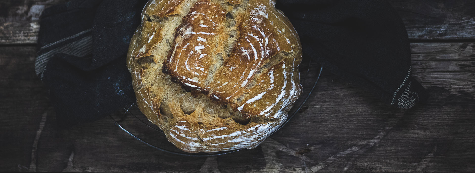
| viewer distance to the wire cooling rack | 394 mm |
